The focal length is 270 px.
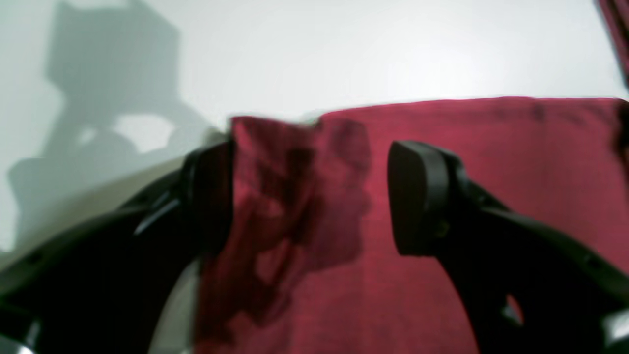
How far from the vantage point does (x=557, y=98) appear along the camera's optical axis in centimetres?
18.7

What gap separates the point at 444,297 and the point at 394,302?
0.035m

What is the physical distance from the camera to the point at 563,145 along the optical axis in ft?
0.636

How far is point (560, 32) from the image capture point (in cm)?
18.3

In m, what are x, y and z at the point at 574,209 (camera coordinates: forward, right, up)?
(0.201, 0.195, -0.023)

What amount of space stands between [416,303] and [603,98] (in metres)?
0.213

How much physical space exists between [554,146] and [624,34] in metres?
0.113

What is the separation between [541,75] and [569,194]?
92 mm

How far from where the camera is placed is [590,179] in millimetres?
203

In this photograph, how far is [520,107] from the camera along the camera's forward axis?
0.583 feet

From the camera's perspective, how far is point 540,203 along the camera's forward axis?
0.630 feet

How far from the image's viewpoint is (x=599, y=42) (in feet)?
0.641

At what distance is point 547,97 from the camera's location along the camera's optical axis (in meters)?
0.184

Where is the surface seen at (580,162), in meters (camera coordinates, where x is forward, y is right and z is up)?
(0.199, 0.197, 0.013)

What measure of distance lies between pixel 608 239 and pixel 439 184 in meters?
0.249

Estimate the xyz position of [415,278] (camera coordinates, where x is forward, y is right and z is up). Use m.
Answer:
(0.158, 0.057, -0.058)

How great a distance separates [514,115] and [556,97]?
4.1 cm

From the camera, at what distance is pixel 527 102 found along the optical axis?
179 mm
